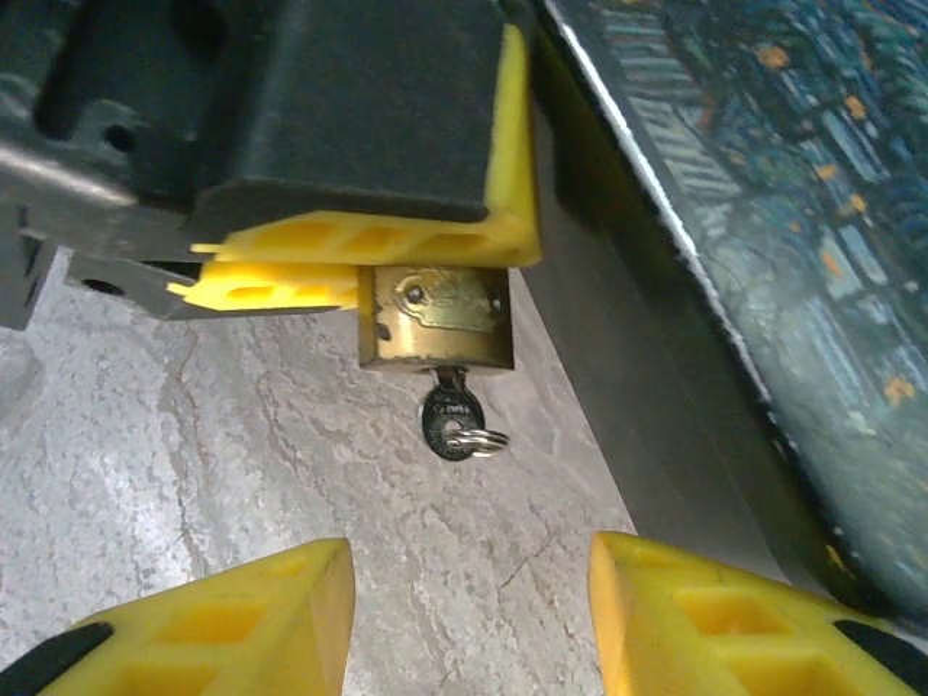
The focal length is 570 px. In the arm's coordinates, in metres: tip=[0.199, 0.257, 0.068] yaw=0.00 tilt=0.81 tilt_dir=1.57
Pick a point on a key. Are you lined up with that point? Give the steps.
Key: pixel (457, 421)
Spot straight below the gripper: (472, 560)
Offset right in the picture ≈ -0.003 m
Offset up in the picture ≈ 0.021 m
Picture right, in the arm's axes = (cos(yaw), sin(yaw)) = (cos(0.00), sin(0.00)) = (1.000, 0.000)
Picture up, in the arm's axes = (-sin(yaw), cos(yaw)) = (0.000, 1.000)
Move = offset right × picture right + offset up × picture up = -0.003 × (1.000, 0.000) + 0.021 × (0.000, 1.000) = (-0.003, 0.021) m
Target = tip + move = (0.199, 0.257) + (-0.003, 0.021) = (0.196, 0.278) m
Length of the move = √((-0.003)² + 0.021²) = 0.021 m
Lined up (within 0.02 m)? 0.021 ≥ 0.02, so no
